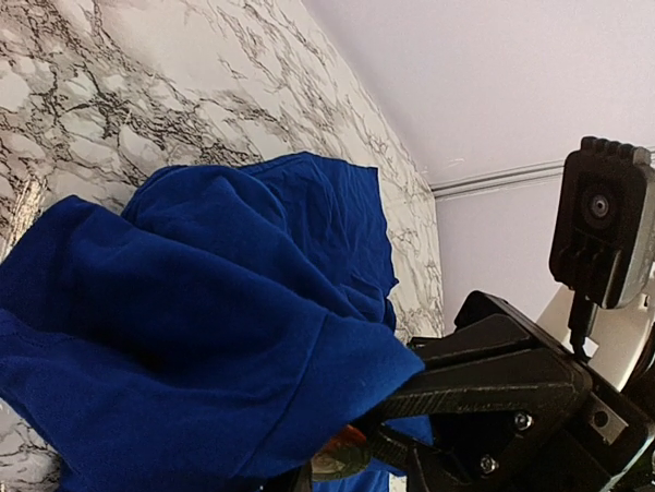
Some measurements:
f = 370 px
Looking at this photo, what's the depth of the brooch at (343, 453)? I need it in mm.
about 97mm
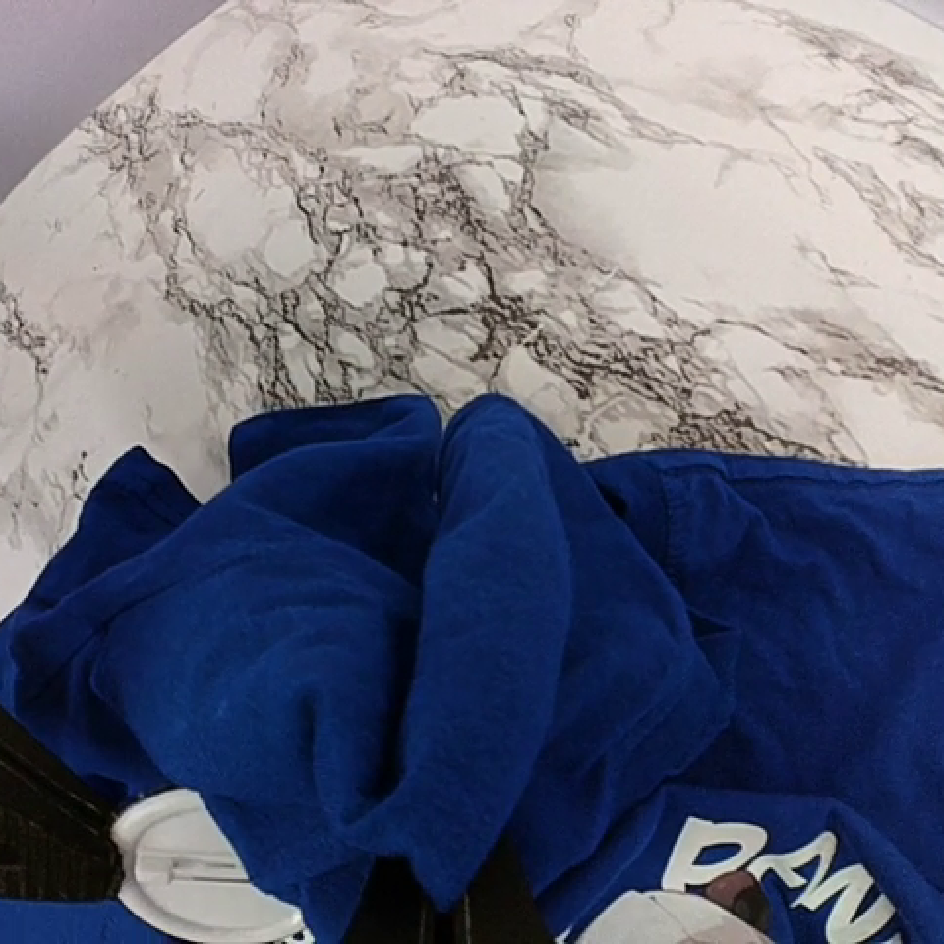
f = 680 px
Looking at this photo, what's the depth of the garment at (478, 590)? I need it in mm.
about 110mm
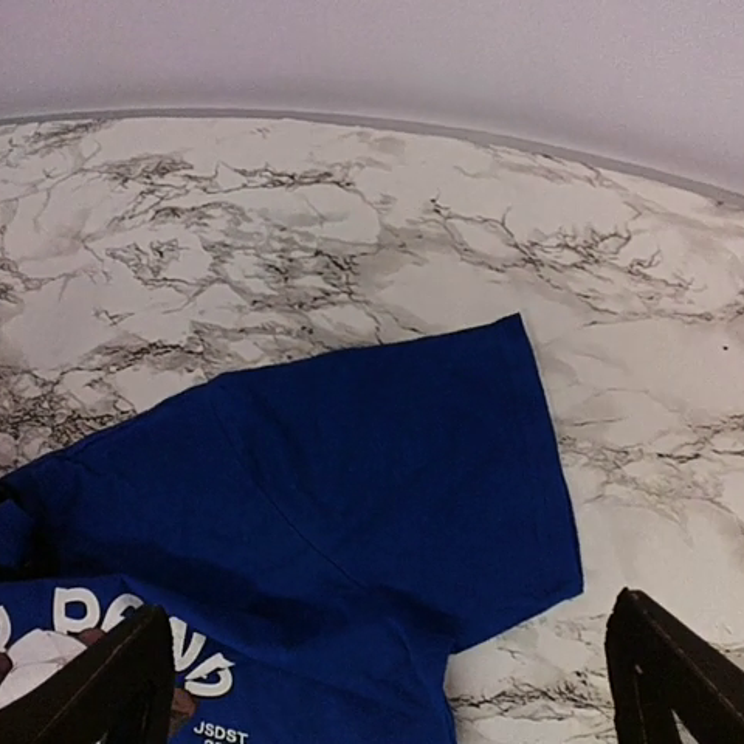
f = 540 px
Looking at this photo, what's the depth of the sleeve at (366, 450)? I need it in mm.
about 297mm
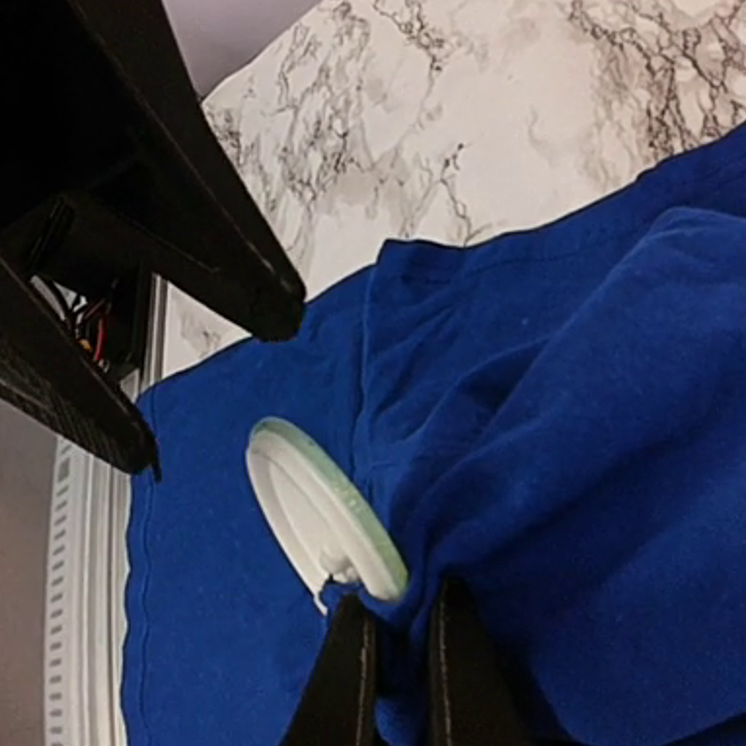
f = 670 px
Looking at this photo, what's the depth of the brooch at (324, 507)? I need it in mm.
about 92mm
